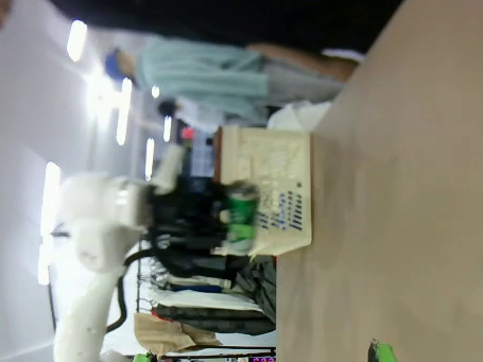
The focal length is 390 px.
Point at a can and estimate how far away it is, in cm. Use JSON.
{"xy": [243, 193], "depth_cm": 67.3}
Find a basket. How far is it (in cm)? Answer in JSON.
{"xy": [269, 158], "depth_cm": 81.2}
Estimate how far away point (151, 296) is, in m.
2.060
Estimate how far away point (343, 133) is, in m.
0.648
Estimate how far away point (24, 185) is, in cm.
265.1
